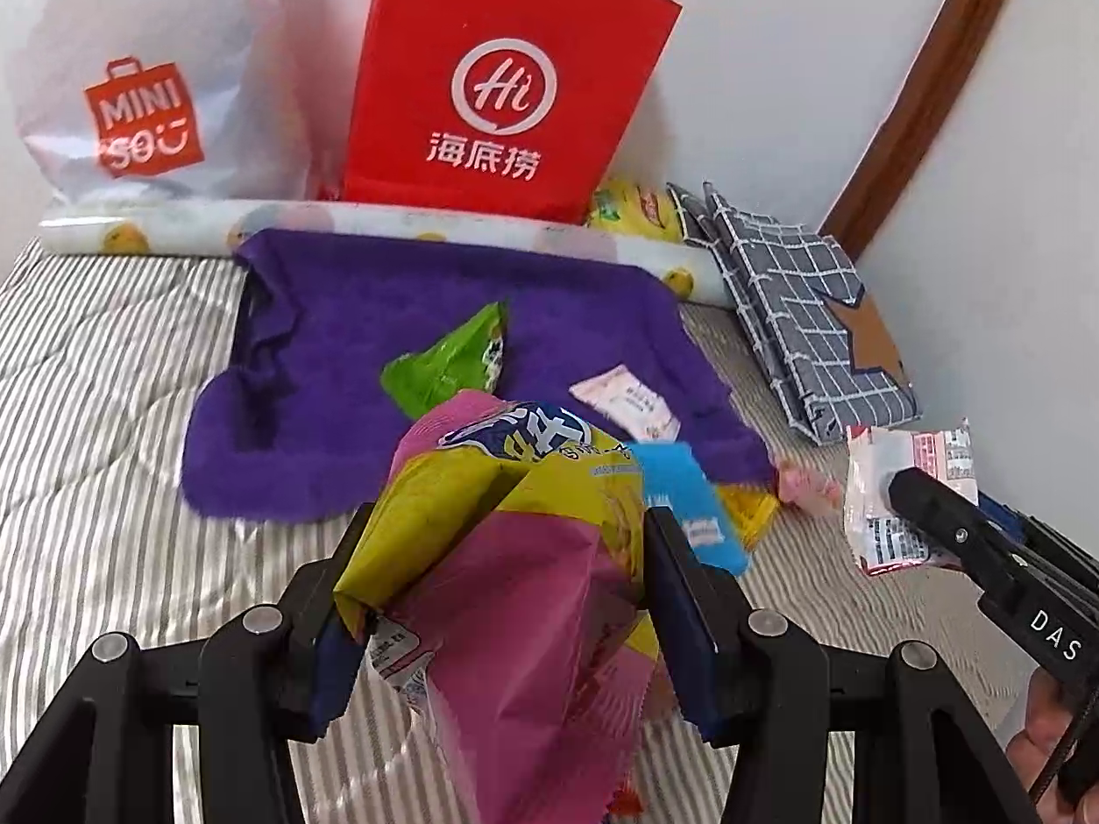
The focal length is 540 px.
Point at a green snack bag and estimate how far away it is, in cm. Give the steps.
Pixel: (449, 366)
Edges: (396, 404), (505, 340)
Apparent span = sqrt((505 - 396)**2 + (404 - 340)**2) = 126 px
Actual span ~ 7.8 cm
Distance from the camera = focal length * actual span / apparent span = 540 * 7.8 / 126 = 33.4 cm
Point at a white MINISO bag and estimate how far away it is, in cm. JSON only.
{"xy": [146, 46], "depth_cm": 25.0}
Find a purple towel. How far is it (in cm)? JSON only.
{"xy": [365, 344], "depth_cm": 35.7}
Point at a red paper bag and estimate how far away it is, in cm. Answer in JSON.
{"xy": [506, 73], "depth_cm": 38.1}
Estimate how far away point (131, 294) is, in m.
0.324
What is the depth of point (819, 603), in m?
0.313
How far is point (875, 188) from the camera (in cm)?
62.7
